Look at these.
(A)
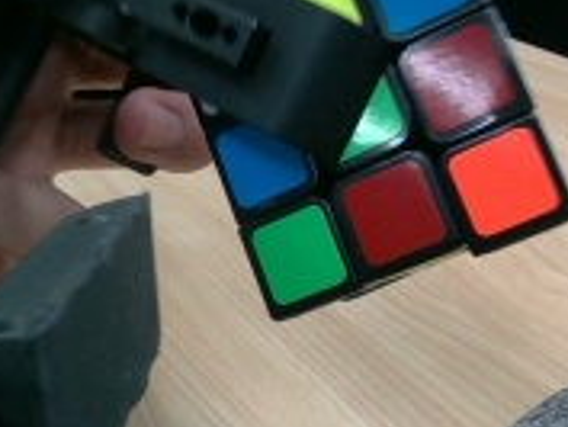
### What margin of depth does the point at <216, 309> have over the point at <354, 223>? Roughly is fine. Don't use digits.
twenty centimetres

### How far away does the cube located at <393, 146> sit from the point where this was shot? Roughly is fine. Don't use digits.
twelve centimetres

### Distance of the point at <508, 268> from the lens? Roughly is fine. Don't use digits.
thirty-four centimetres

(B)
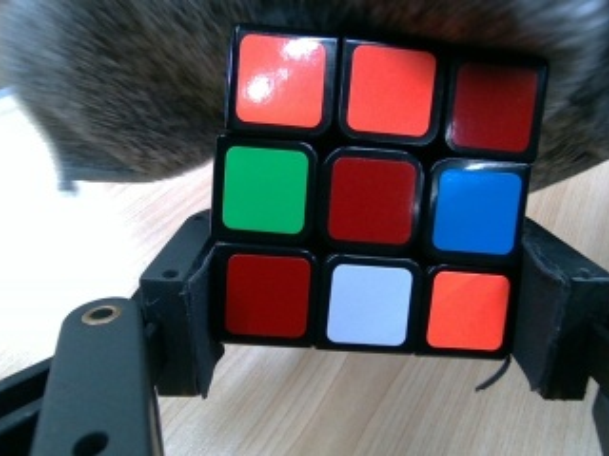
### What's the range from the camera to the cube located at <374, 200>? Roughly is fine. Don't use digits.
eight centimetres

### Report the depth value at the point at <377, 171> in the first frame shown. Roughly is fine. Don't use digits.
twelve centimetres

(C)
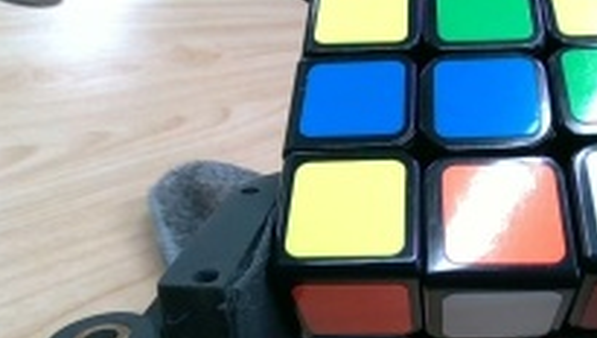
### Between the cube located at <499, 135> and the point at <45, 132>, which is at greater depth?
the point at <45, 132>

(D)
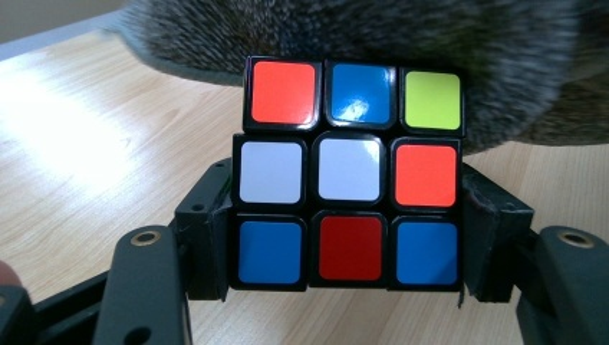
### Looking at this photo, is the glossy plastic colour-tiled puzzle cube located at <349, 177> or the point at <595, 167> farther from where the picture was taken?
the point at <595, 167>

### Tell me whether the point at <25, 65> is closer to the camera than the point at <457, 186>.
no

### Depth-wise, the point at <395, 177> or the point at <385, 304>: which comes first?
the point at <395, 177>

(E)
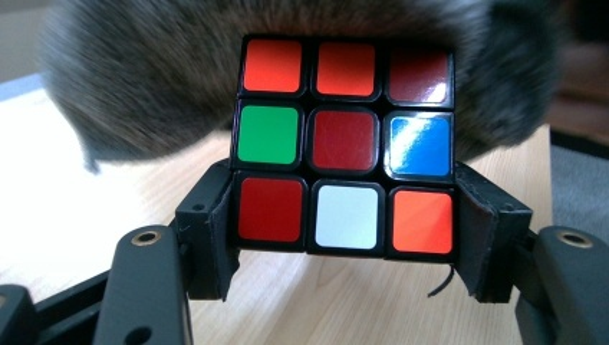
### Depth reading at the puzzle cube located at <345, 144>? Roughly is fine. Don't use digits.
eight centimetres

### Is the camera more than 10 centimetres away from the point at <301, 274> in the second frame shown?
no

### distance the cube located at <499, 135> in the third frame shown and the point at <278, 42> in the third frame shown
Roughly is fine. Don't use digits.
forty-four centimetres

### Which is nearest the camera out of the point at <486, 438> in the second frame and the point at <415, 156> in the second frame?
the point at <415, 156> in the second frame

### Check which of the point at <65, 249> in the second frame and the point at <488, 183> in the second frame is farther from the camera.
the point at <65, 249> in the second frame

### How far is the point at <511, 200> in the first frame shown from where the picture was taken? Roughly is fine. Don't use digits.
eleven centimetres

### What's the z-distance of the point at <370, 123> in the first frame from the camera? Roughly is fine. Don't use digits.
twelve centimetres

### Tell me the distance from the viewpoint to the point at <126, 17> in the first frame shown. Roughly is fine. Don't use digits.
twelve centimetres

